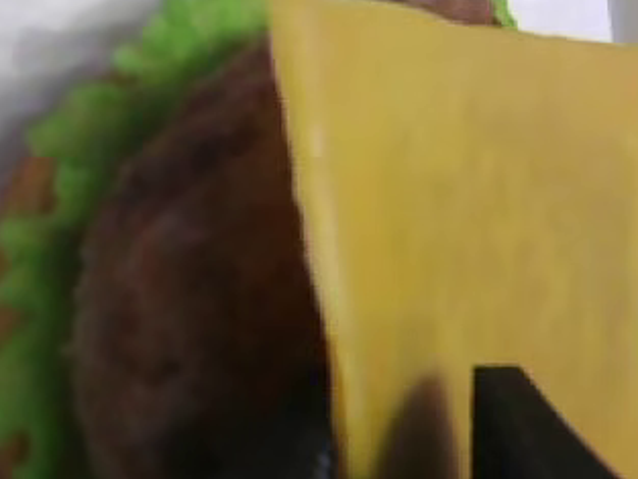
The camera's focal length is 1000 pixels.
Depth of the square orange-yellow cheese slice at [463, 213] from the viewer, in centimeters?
12.1
